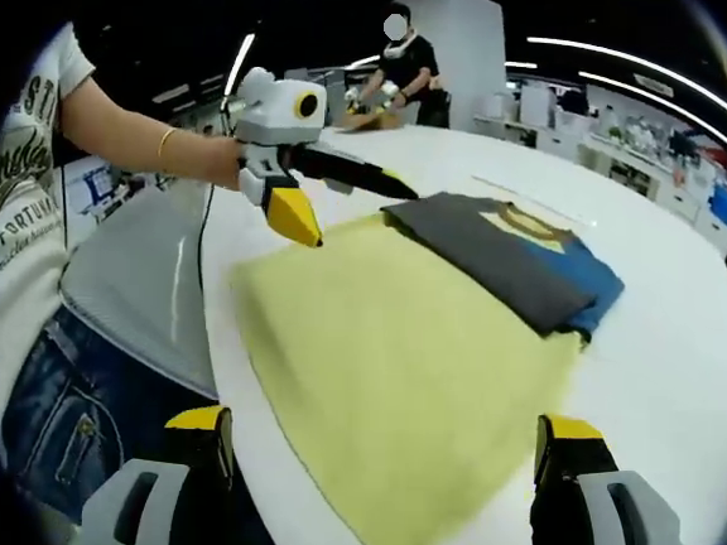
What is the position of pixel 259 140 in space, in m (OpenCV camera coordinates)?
(-0.090, -0.115, 0.199)

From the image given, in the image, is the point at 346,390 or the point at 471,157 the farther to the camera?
the point at 471,157

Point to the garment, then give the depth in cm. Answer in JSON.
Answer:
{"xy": [516, 259], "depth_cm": 28.4}

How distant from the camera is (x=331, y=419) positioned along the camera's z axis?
0.17 metres

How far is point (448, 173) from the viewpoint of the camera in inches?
22.70

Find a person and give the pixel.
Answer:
(37, 256)

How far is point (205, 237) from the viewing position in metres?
0.46

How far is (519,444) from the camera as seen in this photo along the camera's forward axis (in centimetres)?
13.0

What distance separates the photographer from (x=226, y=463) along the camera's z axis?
0.226 feet

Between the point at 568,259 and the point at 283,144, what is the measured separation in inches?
13.99

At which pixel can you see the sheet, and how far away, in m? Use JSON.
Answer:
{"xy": [390, 370], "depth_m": 0.197}

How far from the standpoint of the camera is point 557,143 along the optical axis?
1.64 m

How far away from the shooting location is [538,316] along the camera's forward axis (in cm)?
20.9

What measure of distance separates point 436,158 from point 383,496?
0.78 meters

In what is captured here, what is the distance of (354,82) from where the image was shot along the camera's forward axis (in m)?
4.59

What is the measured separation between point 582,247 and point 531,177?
357 mm

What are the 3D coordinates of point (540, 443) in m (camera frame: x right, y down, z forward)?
(0.069, 0.066, 0.072)

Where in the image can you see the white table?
[668,370]

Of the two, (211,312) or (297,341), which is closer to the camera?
(297,341)

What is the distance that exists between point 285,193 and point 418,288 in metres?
0.17

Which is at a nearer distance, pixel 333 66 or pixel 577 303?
pixel 577 303
